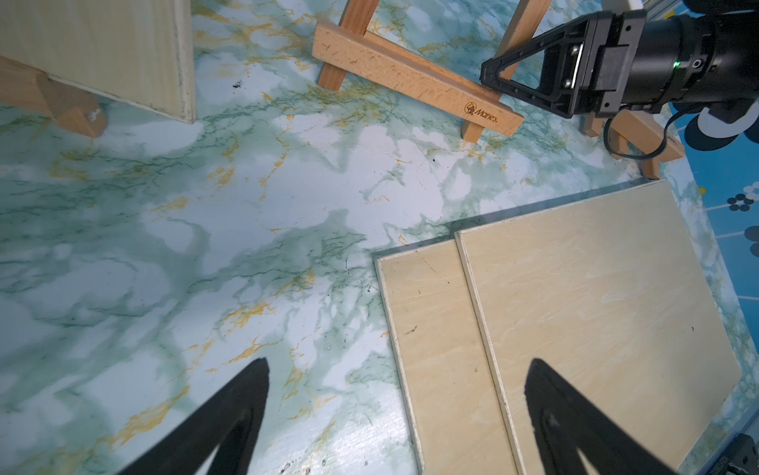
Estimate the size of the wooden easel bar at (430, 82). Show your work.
Actual size: about 19.9 cm
Edges: (314, 35), (522, 120)
Size in the image = sqrt((522 - 314)^2 + (120 - 35)^2) = 225 px
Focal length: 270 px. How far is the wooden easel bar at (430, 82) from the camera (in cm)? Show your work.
Depth = focal length * actual size / size in the image = 270 * 19.9 / 225 = 23.9 cm
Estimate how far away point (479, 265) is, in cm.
25.8
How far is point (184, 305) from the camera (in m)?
0.167
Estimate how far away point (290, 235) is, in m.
0.201
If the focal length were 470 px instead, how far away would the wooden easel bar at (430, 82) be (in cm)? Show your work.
Depth = focal length * actual size / size in the image = 470 * 19.9 / 225 = 41.6 cm
